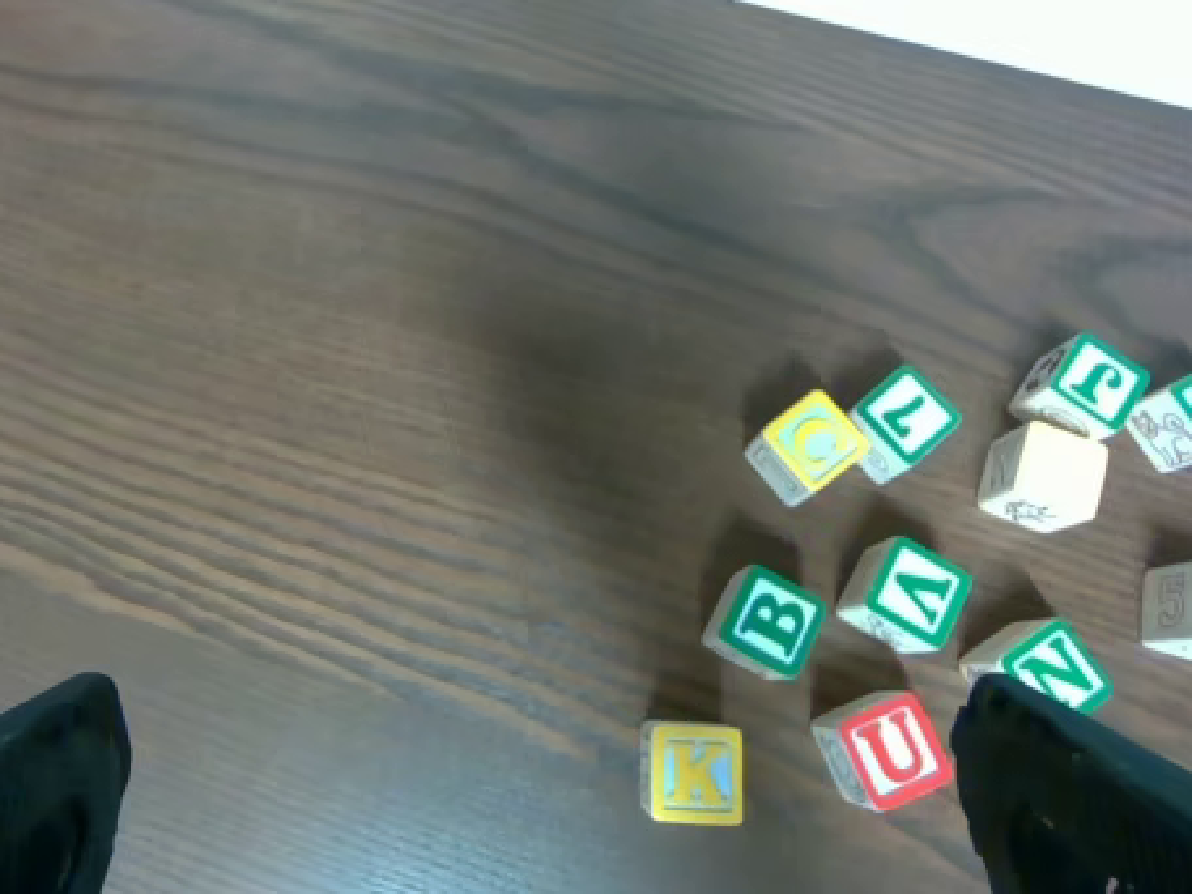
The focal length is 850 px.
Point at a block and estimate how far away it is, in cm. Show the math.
Position in the image: (1046, 463)
Edges: (1028, 525), (1060, 428)
Apparent size = sqrt((1060 - 1028)^2 + (525 - 428)^2) = 102 px
Real size ≈ 3.8 cm
Depth = focal length * real size / apparent size = 850 * 3.8 / 102 = 31.7 cm
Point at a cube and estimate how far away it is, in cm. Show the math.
Position in the image: (874, 735)
Edges: (832, 776), (932, 726)
Apparent size = sqrt((932 - 832)^2 + (776 - 726)^2) = 112 px
Real size ≈ 3.8 cm
Depth = focal length * real size / apparent size = 850 * 3.8 / 112 = 28.8 cm
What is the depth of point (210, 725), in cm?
31.0
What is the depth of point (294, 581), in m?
0.326
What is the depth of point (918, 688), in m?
0.316
